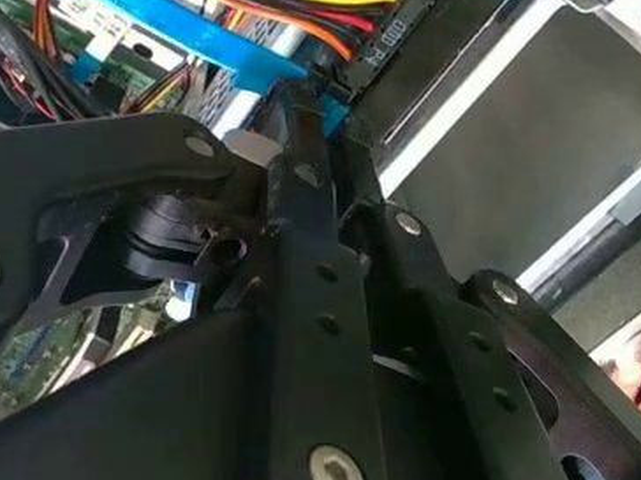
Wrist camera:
<question>How far is point column 589, row 366 from where the picture was taken? I need it in inches. Digits only.</question>
<answer>4.5</answer>
<question>I'd like the distance from the camera to the black plug near column 383, row 37. I need it in inches. Digits only.</question>
<answer>5.7</answer>
<question>Depth estimate for point column 92, row 127, please. I need it in inches. Digits only.</question>
<answer>3.9</answer>
<question>What is the true 3D distance from point column 139, row 421 to the black plug near column 383, row 37? I need it in inches. Digits only.</question>
<answer>4.0</answer>
